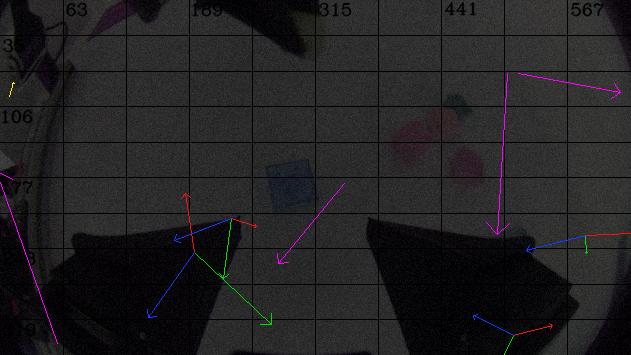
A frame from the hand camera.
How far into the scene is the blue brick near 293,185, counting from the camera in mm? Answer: 155 mm.
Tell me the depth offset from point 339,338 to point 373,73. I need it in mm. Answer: 120 mm.
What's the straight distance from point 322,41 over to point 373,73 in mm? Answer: 122 mm.
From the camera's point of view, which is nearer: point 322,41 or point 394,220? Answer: Point 322,41.
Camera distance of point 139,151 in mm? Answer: 174 mm.
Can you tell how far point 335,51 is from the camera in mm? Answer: 259 mm.
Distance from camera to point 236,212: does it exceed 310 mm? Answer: No.
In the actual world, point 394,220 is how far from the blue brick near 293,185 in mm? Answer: 89 mm.
